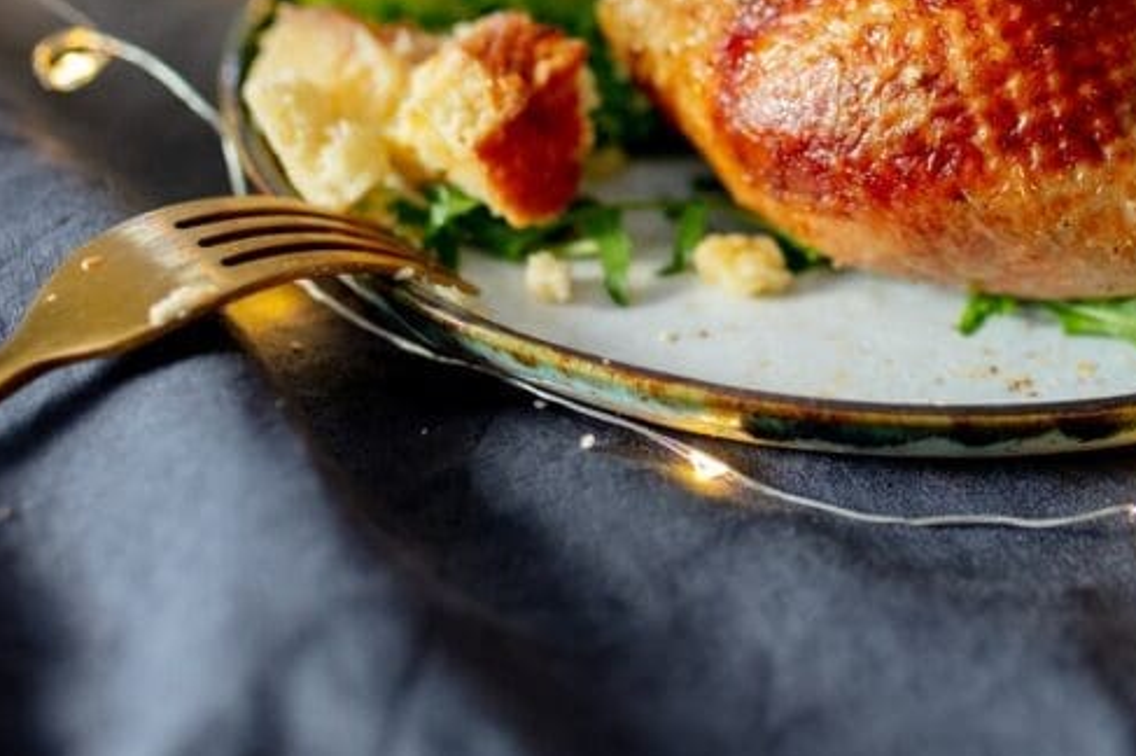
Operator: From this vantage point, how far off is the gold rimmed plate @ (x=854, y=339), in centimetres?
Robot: I'd say 48.8 cm.
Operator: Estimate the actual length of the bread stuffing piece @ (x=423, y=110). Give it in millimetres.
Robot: About 57 mm, I think.
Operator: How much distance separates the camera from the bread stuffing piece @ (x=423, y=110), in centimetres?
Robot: Roughly 49.9 cm.
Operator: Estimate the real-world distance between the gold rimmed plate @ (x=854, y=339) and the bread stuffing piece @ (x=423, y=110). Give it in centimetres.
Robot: roughly 8.0 cm
